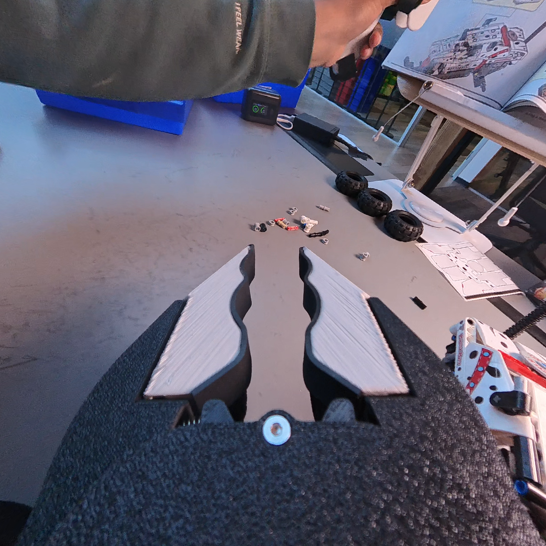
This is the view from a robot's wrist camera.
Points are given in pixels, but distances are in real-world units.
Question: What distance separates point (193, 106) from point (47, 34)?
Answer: 35.5 centimeters

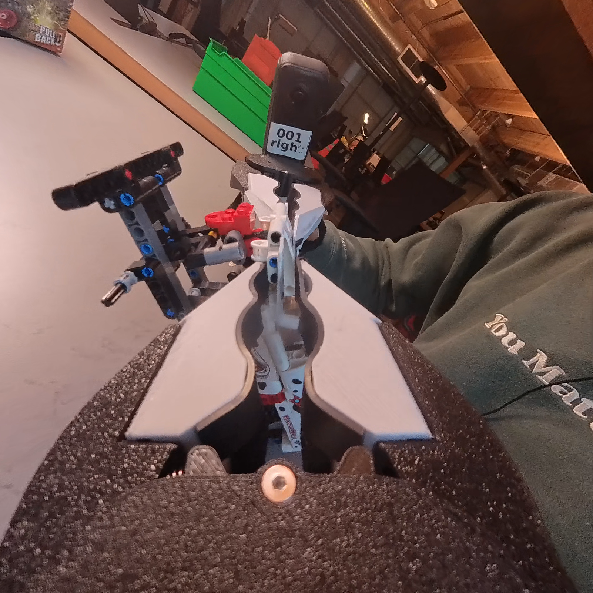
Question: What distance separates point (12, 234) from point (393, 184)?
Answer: 152.3 centimeters

